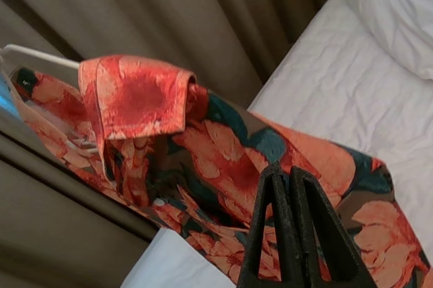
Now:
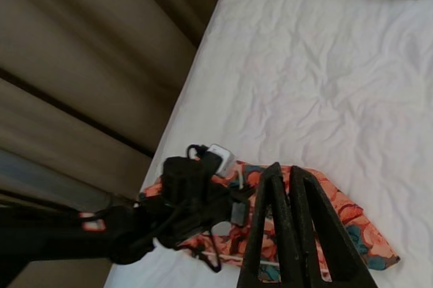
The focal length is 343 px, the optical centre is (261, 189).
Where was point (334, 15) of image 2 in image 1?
[390, 90]
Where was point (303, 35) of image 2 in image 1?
[358, 101]
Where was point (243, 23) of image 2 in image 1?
[308, 76]
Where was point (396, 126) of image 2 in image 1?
[421, 206]
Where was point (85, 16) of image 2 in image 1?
[174, 37]
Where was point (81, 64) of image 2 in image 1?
hidden
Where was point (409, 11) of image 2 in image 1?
out of view
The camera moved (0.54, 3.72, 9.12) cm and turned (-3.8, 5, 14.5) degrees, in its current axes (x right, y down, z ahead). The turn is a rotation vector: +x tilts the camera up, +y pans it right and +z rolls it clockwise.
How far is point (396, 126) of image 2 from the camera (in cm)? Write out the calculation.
Same point in image 1: (421, 206)
Lens distortion: small
Without the rotation = (421, 206) rotated by (3.8, -5, -14.5) degrees = (383, 148)
Parallax in y = 148 - 126 = 22 px
Pixels from centre = 148 - 189 = -41 px
Depth = (focal length * move down - pixels from centre * move ahead) / parallax = (343 * 3.72 - (-41) * 9.12) / 22 = (1275.96 - (-373.92)) / 22 = 1649.88 / 22 = 75.0 cm
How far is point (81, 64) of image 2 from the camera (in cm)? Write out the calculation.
Same point in image 1: hidden, so can't triangulate
Estimated depth ~ 119.3 cm
